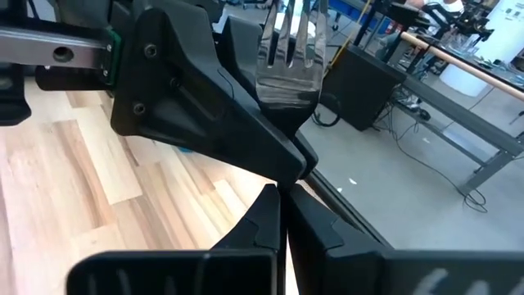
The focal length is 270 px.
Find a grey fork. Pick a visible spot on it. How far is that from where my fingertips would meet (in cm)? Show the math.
Where the fingertips would meet: at (285, 194), depth ≈ 10.9 cm
Grey fork: at (290, 76), depth ≈ 9.7 cm
Forward = object depth - fingertip depth = 9.7 - 10.9 = -1.2 cm
Right of the fingertips ≈ 0.1 cm
Down from the fingertips ≈ -4.5 cm
Total distance = sqrt(forward^2 + right^2 + down^2) = sqrt((-1.2)^2 + 0.1^2 + (-4.5)^2) = 4.7 cm
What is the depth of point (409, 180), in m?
2.121
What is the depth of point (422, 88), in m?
2.217
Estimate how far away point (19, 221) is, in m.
0.285
